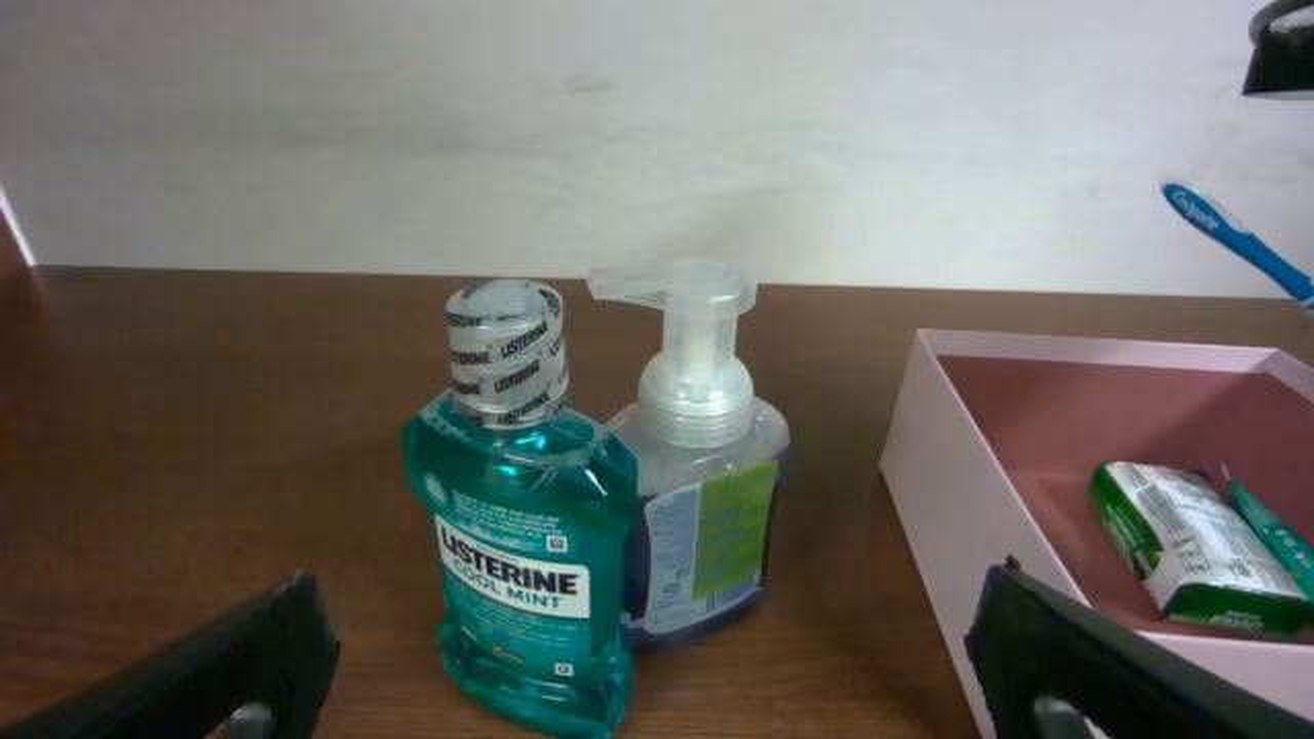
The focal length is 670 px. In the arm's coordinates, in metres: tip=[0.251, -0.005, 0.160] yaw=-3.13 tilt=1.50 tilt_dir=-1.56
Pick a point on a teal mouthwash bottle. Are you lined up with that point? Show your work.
Teal mouthwash bottle: at (522, 471)
Going straight down, the gripper lands: below the picture
Error right in the picture ≈ -0.036 m
Error up in the picture ≈ 0.081 m
Picture right, in the arm's axes = (cos(yaw), sin(yaw)) = (cos(-3.13), sin(-3.13)) = (-1.000, -0.012)
Picture up, in the arm's axes = (-sin(yaw), cos(yaw)) = (0.012, -1.000)
Move = error right * picture right + error up * picture up = -0.036 * (-1.000, -0.012) + 0.081 * (0.012, -1.000) = (0.037, -0.081) m
Target = tip + move = (0.251, -0.005) + (0.037, -0.081) = (0.288, -0.086) m
Length of the move = sqrt(0.037^2 + (-0.081)^2) = 0.089 m
Lined up (within 0.02 m)? 0.089 >= 0.02, so no
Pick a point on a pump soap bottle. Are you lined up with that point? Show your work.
Pump soap bottle: at (705, 434)
Going straight down, the gripper lands: below the picture
Error right in the picture ≈ 0.018 m
Error up in the picture ≈ 0.123 m
Picture right, in the arm's axes = (cos(yaw), sin(yaw)) = (cos(-3.13), sin(-3.13)) = (-1.000, -0.012)
Picture up, in the arm's axes = (-sin(yaw), cos(yaw)) = (0.012, -1.000)
Move = error right * picture right + error up * picture up = 0.018 * (-1.000, -0.012) + 0.123 * (0.012, -1.000) = (-0.017, -0.123) m
Target = tip + move = (0.251, -0.005) + (-0.017, -0.123) = (0.234, -0.128) m
Length of the move = sqrt((-0.017)^2 + (-0.123)^2) = 0.124 m
Lined up (within 0.02 m)? 0.124 >= 0.02, so no
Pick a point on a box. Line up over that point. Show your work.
Box: at (1023, 409)
Going straight down, the gripper lands: below the picture
Error right in the picture ≈ 0.207 m
Error up in the picture ≈ 0.243 m
Picture right, in the arm's axes = (cos(yaw), sin(yaw)) = (cos(-3.13), sin(-3.13)) = (-1.000, -0.012)
Picture up, in the arm's axes = (-sin(yaw), cos(yaw)) = (0.012, -1.000)
Move = error right * picture right + error up * picture up = 0.207 * (-1.000, -0.012) + 0.243 * (0.012, -1.000) = (-0.204, -0.245) m
Target = tip + move = (0.251, -0.005) + (-0.204, -0.245) = (0.047, -0.250) m
Length of the move = sqrt((-0.204)^2 + (-0.245)^2) = 0.319 m
Lined up before the move (within 0.02 m)? 0.319 >= 0.02, so no
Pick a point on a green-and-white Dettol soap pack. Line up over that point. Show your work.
Green-and-white Dettol soap pack: at (1206, 567)
Going straight down, the gripper lands: below the picture
Error right in the picture ≈ 0.252 m
Error up in the picture ≈ 0.147 m
Picture right, in the arm's axes = (cos(yaw), sin(yaw)) = (cos(-3.13), sin(-3.13)) = (-1.000, -0.012)
Picture up, in the arm's axes = (-sin(yaw), cos(yaw)) = (0.012, -1.000)
Move = error right * picture right + error up * picture up = 0.252 * (-1.000, -0.012) + 0.147 * (0.012, -1.000) = (-0.250, -0.150) m
Target = tip + move = (0.251, -0.005) + (-0.250, -0.150) = (0.001, -0.155) m
Length of the move = sqrt((-0.250)^2 + (-0.150)^2) = 0.292 m
Lined up before the move (within 0.02 m)? 0.292 >= 0.02, so no
